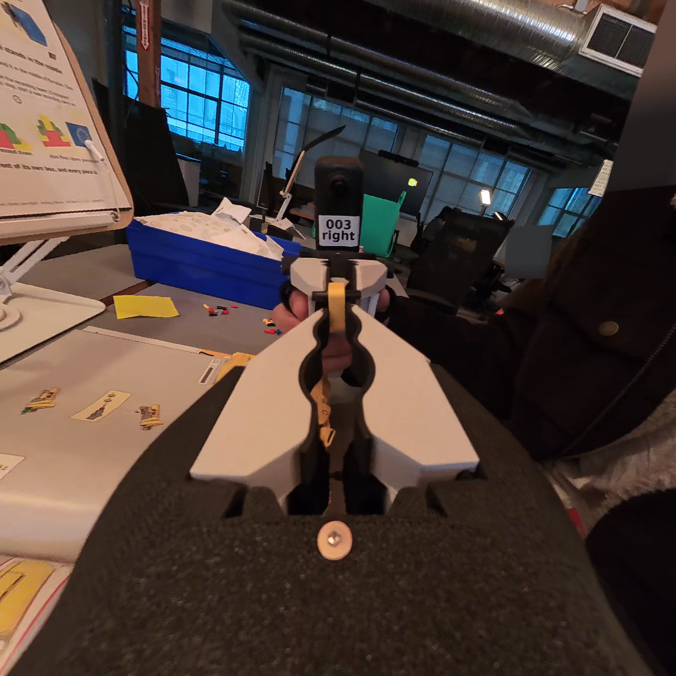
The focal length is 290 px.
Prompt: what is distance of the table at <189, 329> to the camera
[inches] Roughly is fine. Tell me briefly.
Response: The distance between the lens and the table at <189, 329> is 17 inches.

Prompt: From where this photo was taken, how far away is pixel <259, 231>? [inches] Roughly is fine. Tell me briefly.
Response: The camera is separated from pixel <259, 231> by 48 inches.

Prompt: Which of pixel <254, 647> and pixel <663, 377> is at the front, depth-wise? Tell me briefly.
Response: Weighing pixel <254, 647> against pixel <663, 377> for camera distance, the nearer is pixel <254, 647>.

